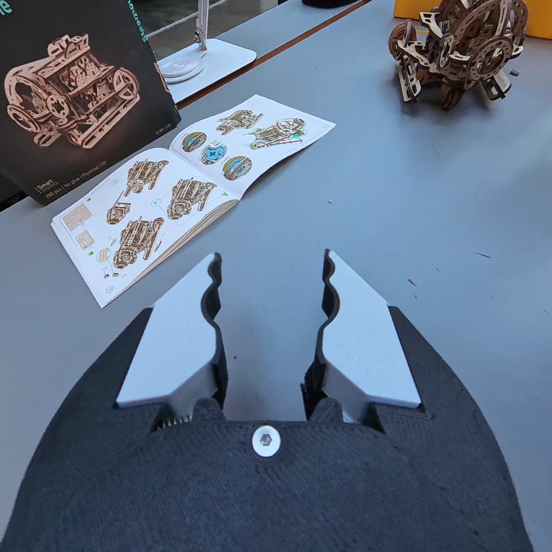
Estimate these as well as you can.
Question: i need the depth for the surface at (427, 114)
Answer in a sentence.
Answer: The surface at (427, 114) is at a depth of 264 millimetres.

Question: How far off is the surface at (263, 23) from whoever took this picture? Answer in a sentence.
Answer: The distance from the camera to the surface at (263, 23) is 466 millimetres.

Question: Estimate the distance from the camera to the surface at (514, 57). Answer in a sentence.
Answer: The surface at (514, 57) is at a depth of 199 millimetres.

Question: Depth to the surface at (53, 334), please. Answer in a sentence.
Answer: The surface at (53, 334) is at a depth of 190 millimetres.

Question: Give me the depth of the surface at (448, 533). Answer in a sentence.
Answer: The z-distance from the camera to the surface at (448, 533) is 40 millimetres.

